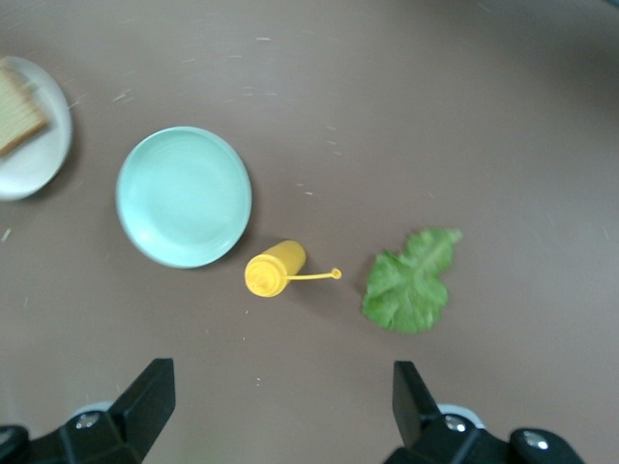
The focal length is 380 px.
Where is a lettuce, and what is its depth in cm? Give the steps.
Position in the image: (410, 283)
Edge pixels: (398, 331), (419, 231)
Span in the image = √((419 − 398)² + (331 − 231)²) = 102 px
True span ≈ 14.1 cm
Distance from the camera = focal length × true span / span in the image = 380 × 14.1 / 102 = 52.5 cm
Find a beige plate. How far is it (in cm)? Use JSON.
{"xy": [34, 145], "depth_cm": 57.9}
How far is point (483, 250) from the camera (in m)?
0.500
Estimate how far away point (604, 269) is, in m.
0.480
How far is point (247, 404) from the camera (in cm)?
57.7
